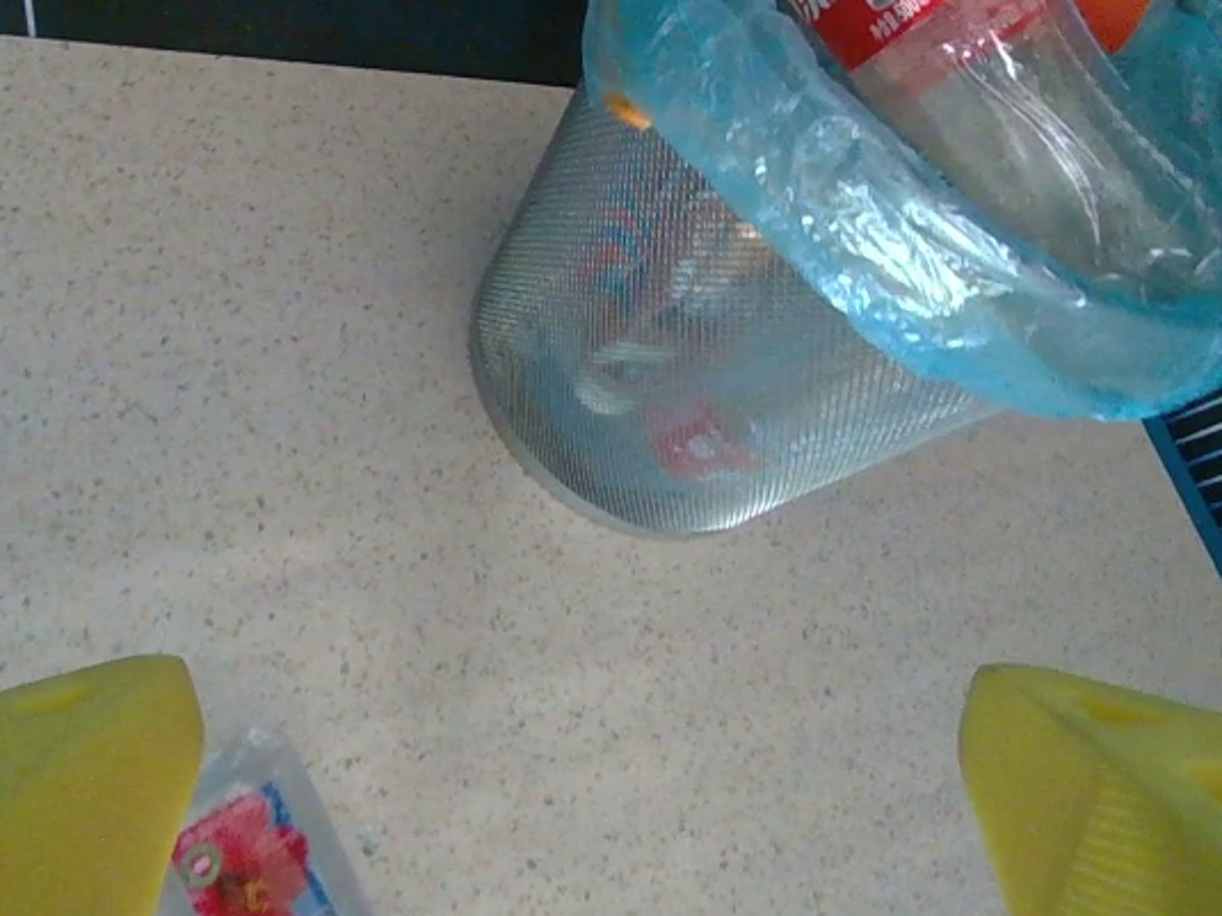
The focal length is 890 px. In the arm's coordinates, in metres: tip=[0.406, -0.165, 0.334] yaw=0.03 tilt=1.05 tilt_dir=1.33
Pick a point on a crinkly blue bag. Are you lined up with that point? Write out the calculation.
Crinkly blue bag: pixel (907, 293)
Where the gripper would land, going straight down: (255, 825)
Gap right in the image ≈ 0.112 m
Gap up in the image ≈ 0.115 m
Image right, in the arm's axes = (cos(yaw), sin(yaw)) = (cos(0.03), sin(0.03)) = (1.000, 0.030)
Image up, in the arm's axes = (-sin(yaw), cos(yaw)) = (-0.030, 1.000)
Move = gap right × image right + gap up × image up = 0.112 × (1.000, 0.030) + 0.115 × (-0.030, 1.000) = (0.109, 0.118) m
Goal = tip + move = (0.406, -0.165) + (0.109, 0.118) = (0.515, -0.047) m
Length of the move = √(0.109² + 0.118²) = 0.161 m
Lined up (within 0.02 m)? 0.161 ≥ 0.02, so no
